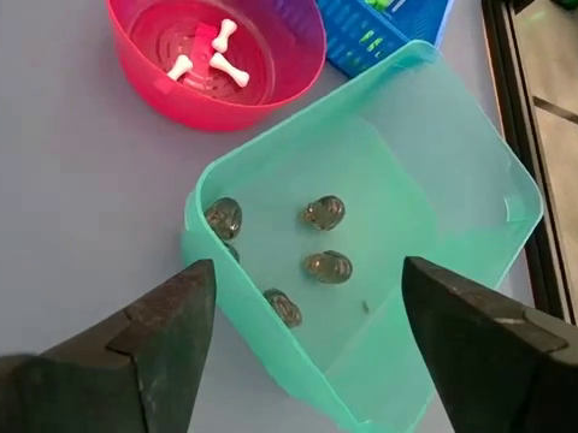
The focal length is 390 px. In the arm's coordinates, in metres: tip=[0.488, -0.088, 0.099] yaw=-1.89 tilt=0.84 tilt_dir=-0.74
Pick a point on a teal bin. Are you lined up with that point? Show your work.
Teal bin: at (370, 241)
Where the gripper would land if lowered straight down: (260, 302)
Gap right in the image: about 0.101 m
Gap up in the image: about 0.057 m
Image right, in the arm's axes = (cos(yaw), sin(yaw)) = (cos(-1.89), sin(-1.89)) = (-0.314, -0.949)
Image up, in the arm's axes = (-sin(yaw), cos(yaw)) = (0.949, -0.314)
Move = gap right * image right + gap up * image up = 0.101 * (-0.314, -0.949) + 0.057 * (0.949, -0.314) = (0.022, -0.114) m
Goal = tip + move = (0.488, -0.088) + (0.022, -0.114) = (0.510, -0.202) m
Distance to move = sqrt(0.022^2 + (-0.114)^2) = 0.116 m
Lined up (within 0.02 m)? 0.116 >= 0.02, so no
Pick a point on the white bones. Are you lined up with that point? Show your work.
White bones: at (231, 72)
Where the gripper would land if lowered straight down: (260, 302)
Gap right in the image: about -0.001 m
Gap up in the image: about 0.143 m
Image right, in the arm's axes = (cos(yaw), sin(yaw)) = (cos(-1.89), sin(-1.89)) = (-0.314, -0.949)
Image up, in the arm's axes = (-sin(yaw), cos(yaw)) = (0.949, -0.314)
Move = gap right * image right + gap up * image up = -0.001 * (-0.314, -0.949) + 0.143 * (0.949, -0.314) = (0.136, -0.044) m
Goal = tip + move = (0.488, -0.088) + (0.136, -0.044) = (0.624, -0.132) m
Distance to move = sqrt(0.136^2 + (-0.044)^2) = 0.143 m
Lined up (within 0.02 m)? 0.143 >= 0.02, so no
